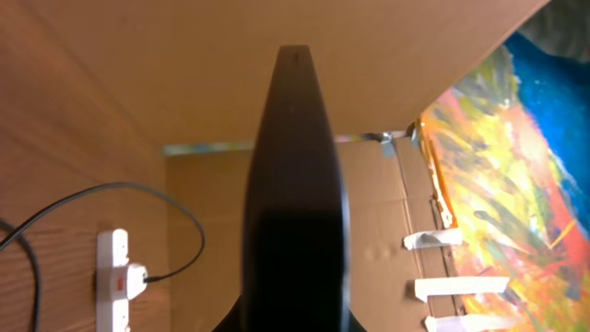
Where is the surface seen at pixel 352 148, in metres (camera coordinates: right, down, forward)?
(0.189, -0.059, 1.000)

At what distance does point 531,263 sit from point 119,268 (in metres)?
1.219

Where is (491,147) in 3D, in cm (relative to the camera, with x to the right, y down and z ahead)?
(72.6, -7.3, 110.1)

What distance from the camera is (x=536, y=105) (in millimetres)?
1192

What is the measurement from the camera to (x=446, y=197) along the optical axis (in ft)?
3.305

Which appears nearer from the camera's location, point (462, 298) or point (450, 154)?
point (462, 298)

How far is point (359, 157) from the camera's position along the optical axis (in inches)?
39.26

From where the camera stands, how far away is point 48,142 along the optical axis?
1.192 feet

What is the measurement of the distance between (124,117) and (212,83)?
7.96 inches

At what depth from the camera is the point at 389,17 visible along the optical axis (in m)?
0.474

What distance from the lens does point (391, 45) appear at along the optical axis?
54.5cm

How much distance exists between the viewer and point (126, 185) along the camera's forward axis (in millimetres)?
586

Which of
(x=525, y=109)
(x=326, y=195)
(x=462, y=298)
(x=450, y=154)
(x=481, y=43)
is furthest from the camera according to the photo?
(x=525, y=109)

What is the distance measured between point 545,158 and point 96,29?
1.432m

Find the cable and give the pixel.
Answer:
[198, 226]

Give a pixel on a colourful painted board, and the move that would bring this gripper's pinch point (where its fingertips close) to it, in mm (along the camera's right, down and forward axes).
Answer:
[516, 166], offset (820, -35, 1005)

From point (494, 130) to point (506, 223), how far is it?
348 mm

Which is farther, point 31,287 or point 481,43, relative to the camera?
point 481,43

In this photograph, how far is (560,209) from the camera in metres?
1.087
